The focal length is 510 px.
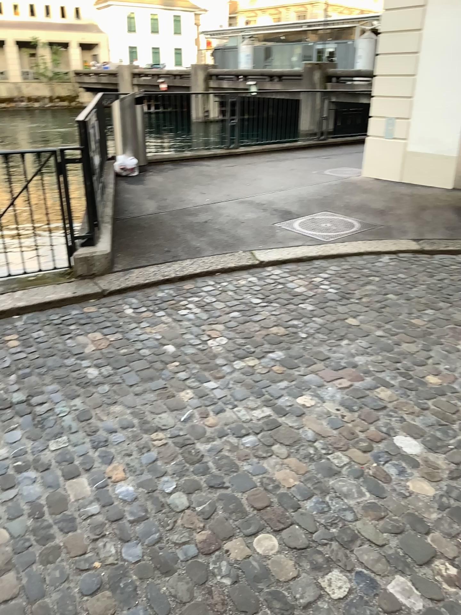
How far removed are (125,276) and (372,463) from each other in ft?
9.04

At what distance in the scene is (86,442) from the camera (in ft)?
7.62

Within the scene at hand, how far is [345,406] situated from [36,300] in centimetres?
252

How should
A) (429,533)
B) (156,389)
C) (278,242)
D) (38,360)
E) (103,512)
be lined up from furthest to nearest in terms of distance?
1. (278,242)
2. (38,360)
3. (156,389)
4. (103,512)
5. (429,533)

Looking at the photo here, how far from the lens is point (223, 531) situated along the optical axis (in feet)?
5.96

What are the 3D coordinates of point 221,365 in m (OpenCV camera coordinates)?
(-0.06, 0.34, 2.94)

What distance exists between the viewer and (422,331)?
3.27 meters

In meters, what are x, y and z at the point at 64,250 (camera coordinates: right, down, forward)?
(-1.44, -0.48, 4.44)

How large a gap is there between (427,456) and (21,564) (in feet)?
5.26

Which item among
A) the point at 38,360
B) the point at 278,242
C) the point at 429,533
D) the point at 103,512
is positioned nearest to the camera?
the point at 429,533

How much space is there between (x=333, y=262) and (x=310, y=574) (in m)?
3.32

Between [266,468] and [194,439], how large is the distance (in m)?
0.37

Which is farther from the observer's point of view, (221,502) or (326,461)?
(326,461)

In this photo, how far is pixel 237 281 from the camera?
4.27 metres

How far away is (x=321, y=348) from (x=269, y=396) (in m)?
0.63

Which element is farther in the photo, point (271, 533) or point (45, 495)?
point (45, 495)

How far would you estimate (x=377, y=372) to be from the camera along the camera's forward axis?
111 inches

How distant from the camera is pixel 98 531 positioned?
1.84 m

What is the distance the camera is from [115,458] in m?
2.21

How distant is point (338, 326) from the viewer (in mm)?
3373

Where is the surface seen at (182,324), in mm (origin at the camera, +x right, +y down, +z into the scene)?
(-335, 127, 3504)

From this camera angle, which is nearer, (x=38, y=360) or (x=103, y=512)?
(x=103, y=512)

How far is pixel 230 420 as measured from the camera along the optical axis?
2.44 meters
